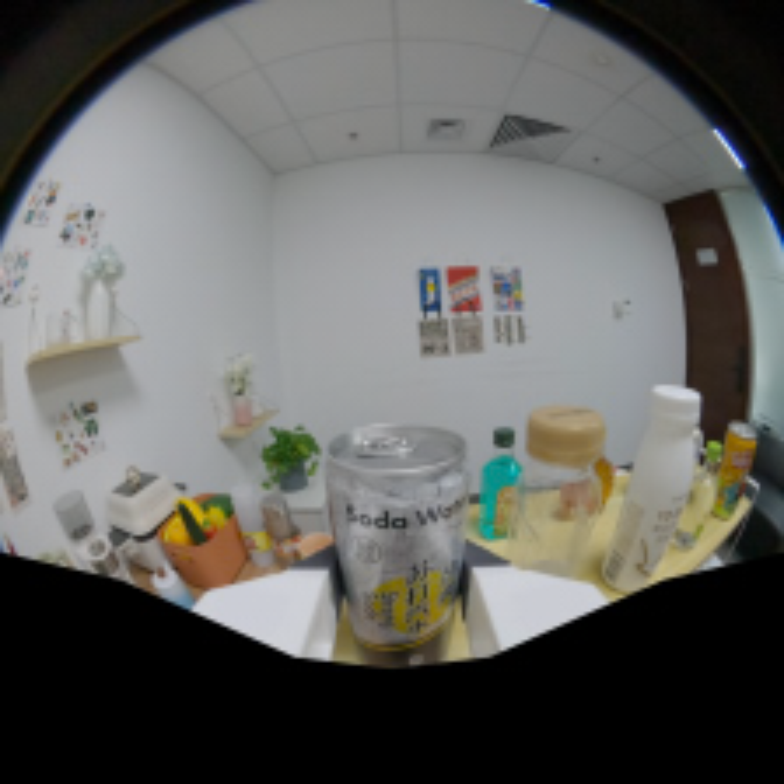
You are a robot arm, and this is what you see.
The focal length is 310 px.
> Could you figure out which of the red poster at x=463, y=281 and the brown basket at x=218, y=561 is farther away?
the red poster
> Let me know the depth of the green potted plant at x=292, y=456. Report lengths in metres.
1.281 m
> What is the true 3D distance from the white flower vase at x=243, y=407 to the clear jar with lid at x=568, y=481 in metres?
1.355 m
